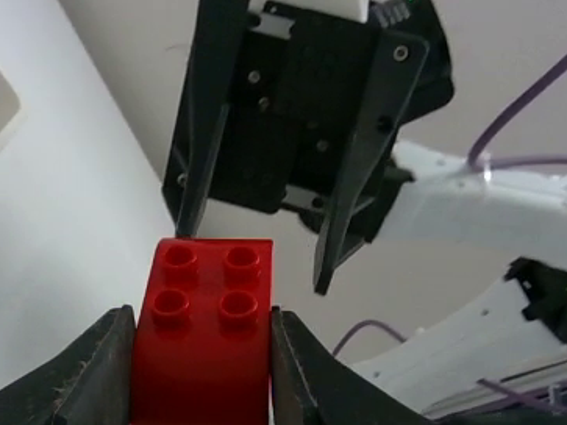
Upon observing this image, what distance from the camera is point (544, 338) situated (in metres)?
0.523

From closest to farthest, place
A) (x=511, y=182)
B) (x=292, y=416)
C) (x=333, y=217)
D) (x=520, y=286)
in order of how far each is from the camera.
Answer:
(x=292, y=416) → (x=333, y=217) → (x=511, y=182) → (x=520, y=286)

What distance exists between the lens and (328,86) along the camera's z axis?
0.296 meters

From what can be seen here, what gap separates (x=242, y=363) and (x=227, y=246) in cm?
3.9

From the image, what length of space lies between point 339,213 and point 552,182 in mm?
270

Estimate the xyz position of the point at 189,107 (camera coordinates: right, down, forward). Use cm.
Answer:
(-4.2, -4.6, 27.0)

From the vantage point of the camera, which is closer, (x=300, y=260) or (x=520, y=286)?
(x=520, y=286)

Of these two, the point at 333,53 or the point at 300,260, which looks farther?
the point at 300,260

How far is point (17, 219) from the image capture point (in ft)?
1.542

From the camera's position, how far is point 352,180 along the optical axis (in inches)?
10.39

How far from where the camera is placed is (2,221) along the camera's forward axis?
44.9 cm

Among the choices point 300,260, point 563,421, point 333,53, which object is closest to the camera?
point 563,421

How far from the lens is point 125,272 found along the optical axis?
0.610 m

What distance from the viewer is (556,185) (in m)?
0.460

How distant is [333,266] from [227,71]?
98 mm

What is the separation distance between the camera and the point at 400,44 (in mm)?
280

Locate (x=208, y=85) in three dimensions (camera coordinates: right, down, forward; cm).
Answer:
(-3.3, -5.6, 27.0)

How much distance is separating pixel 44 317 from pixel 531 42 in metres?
0.648

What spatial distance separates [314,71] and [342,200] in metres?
0.072

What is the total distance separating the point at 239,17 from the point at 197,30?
0.019m

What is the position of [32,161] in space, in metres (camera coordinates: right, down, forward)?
(-0.222, -0.045, 0.526)

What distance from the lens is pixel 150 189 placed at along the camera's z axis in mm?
761

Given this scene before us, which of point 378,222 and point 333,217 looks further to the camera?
point 378,222
